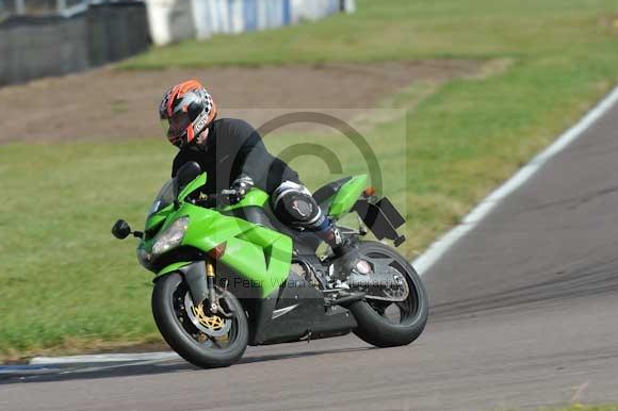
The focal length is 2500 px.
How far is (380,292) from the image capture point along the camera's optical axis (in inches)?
620

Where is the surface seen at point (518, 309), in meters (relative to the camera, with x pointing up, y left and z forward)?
(-0.72, -1.45, 17.36)

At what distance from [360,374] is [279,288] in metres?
1.28

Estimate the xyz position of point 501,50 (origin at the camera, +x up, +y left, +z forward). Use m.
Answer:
(3.71, -4.61, 59.87)

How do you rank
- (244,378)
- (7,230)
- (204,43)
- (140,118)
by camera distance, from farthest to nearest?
1. (204,43)
2. (140,118)
3. (7,230)
4. (244,378)

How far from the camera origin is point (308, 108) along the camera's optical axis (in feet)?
139

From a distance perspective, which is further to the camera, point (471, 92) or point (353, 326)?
point (471, 92)

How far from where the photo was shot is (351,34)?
70121 mm

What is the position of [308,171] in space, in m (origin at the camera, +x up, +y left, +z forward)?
(0.44, 0.01, 32.41)

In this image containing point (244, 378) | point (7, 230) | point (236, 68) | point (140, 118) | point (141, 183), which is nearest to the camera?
point (244, 378)

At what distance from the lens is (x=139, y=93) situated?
49.2 m

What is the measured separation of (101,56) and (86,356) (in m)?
42.8

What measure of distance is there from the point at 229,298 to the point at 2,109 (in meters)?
32.7

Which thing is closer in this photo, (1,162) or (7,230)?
(7,230)

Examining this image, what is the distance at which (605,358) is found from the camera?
1320 cm

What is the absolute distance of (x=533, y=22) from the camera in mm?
73428

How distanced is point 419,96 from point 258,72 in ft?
26.8

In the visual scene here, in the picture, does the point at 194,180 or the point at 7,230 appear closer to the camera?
the point at 194,180

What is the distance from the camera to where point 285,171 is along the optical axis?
50.2ft

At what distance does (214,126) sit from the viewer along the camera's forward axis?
48.8 ft

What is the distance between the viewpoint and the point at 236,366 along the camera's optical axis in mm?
14556

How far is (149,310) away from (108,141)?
68.7ft

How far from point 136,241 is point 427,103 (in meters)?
19.5
